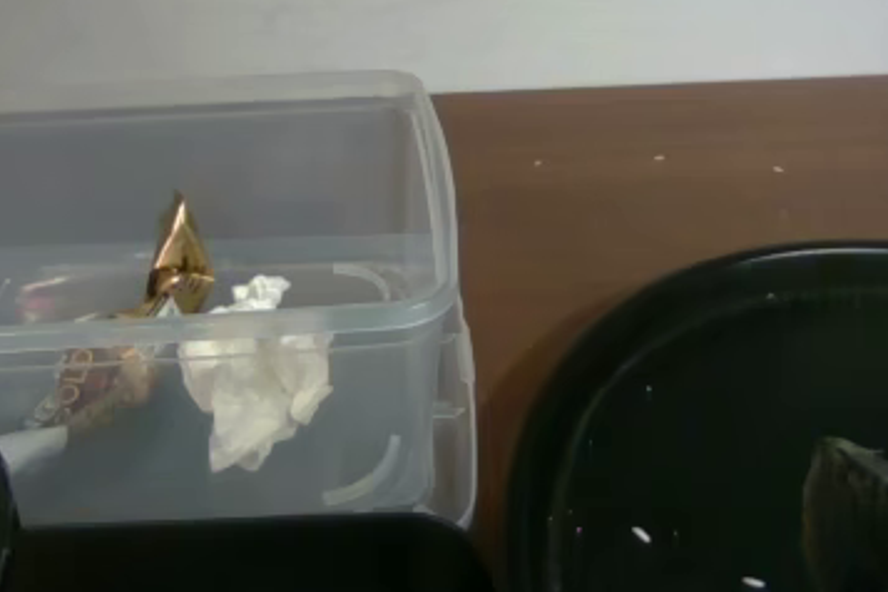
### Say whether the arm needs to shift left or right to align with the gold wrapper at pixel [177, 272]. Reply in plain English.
To reach the gold wrapper at pixel [177, 272], the hand has to go left.

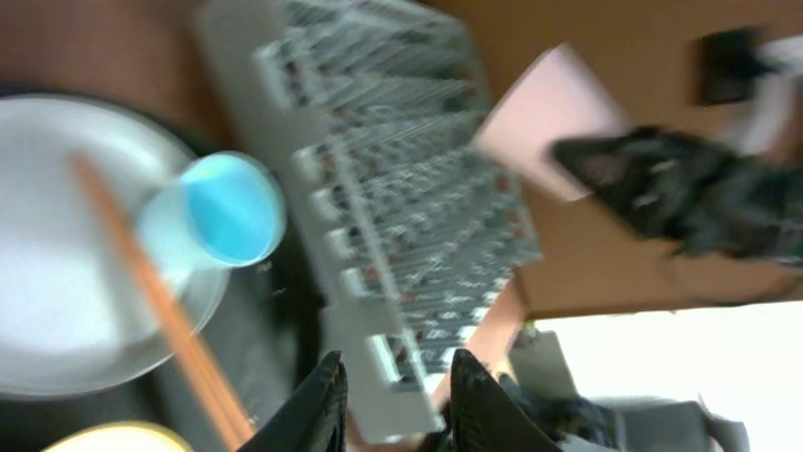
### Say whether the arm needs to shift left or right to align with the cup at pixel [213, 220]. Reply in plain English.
To reach the cup at pixel [213, 220], the hand has to go left.

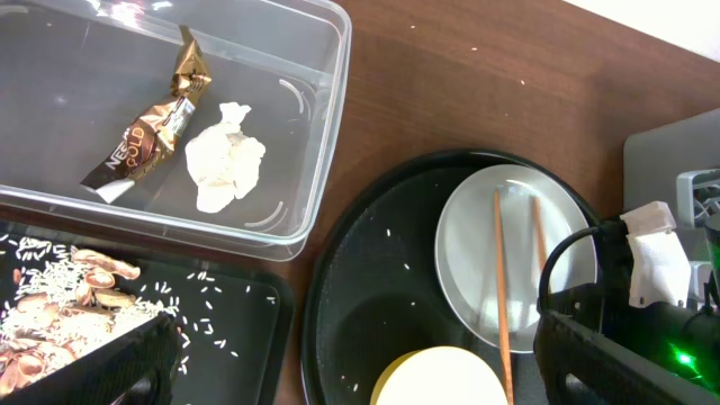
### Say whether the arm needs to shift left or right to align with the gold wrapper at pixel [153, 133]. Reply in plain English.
To reach the gold wrapper at pixel [153, 133], the hand has to go left.

